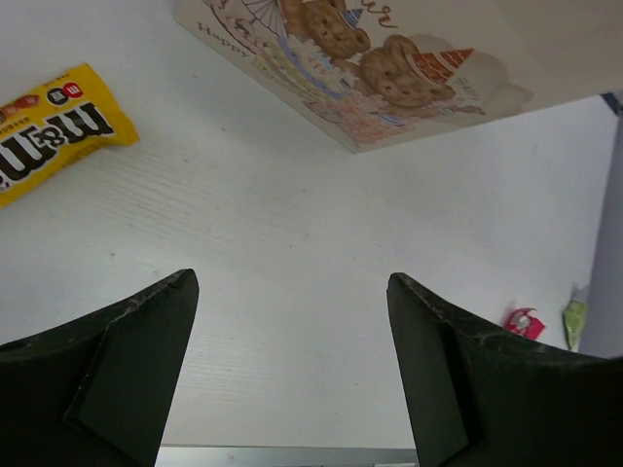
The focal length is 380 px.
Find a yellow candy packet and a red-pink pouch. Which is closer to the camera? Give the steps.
Yellow candy packet: pixel (53, 131), depth ≈ 24.0 cm
Red-pink pouch: pixel (524, 322), depth ≈ 57.4 cm
Depths: 24.0 < 57.4
Closer to the camera: yellow candy packet
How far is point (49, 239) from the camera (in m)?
0.262
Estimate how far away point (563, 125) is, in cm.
64.5
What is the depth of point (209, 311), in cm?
32.6
